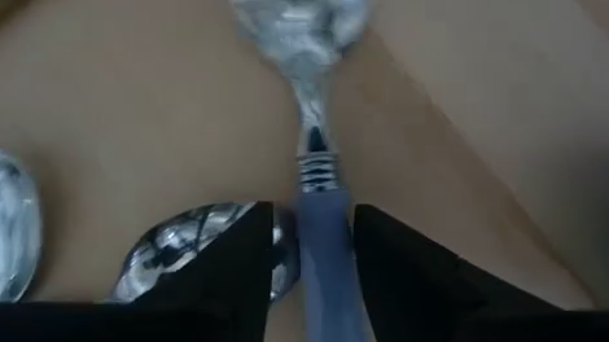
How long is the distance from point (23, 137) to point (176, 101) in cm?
4.4

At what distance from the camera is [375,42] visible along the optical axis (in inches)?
4.20

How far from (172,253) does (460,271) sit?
6.6 centimetres

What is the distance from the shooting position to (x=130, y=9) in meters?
0.106

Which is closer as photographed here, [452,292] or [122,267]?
[452,292]

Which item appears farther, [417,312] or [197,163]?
[197,163]

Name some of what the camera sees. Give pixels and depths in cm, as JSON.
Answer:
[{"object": "pale blue-grey handle", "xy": [331, 267], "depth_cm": 10.1}]

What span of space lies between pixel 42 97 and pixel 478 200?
0.118 metres

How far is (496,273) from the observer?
0.111m

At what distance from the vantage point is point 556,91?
0.108 meters

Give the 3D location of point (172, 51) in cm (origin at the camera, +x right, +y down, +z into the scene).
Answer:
(-3.5, -3.1, 10.7)

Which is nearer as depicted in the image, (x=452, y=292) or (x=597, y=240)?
(x=452, y=292)

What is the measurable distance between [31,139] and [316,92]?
0.078 metres

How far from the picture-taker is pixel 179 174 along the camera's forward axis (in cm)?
11.0

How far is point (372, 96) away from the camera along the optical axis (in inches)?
4.24

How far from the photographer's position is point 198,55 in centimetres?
10.7

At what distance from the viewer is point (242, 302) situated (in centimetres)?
6.4

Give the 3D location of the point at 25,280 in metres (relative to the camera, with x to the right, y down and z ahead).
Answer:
(-0.074, 0.029, 0.108)
